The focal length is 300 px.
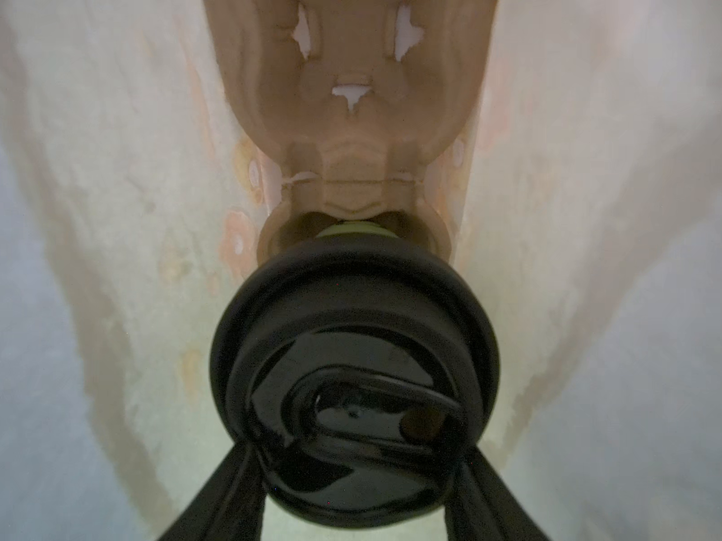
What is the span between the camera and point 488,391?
3.32 inches

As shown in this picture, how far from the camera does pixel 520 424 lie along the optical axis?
220mm

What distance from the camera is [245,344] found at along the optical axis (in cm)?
7.1

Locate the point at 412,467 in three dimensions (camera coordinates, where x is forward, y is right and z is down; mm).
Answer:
(78, 13, 47)

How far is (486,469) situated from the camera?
0.242ft

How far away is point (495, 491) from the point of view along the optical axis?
0.069 m

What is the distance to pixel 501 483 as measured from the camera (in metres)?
0.072

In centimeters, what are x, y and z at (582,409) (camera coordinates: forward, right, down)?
(21.4, 15.2, 8.9)

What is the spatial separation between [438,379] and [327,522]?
0.049 m

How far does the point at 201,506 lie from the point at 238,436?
0.70 inches

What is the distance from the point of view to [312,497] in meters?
0.081

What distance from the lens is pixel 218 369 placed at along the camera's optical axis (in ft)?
0.250

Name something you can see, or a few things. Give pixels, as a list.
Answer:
- brown moulded carrier (347, 117)
- takeout coffee (352, 328)
